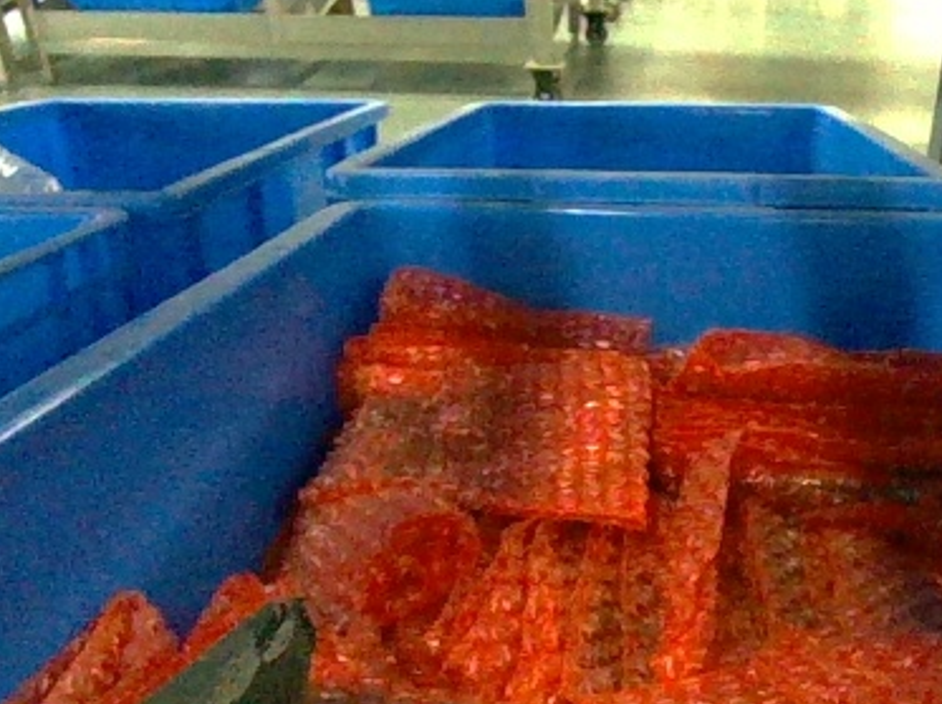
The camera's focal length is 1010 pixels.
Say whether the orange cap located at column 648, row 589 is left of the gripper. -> Orange cap not found
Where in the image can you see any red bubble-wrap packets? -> column 604, row 604
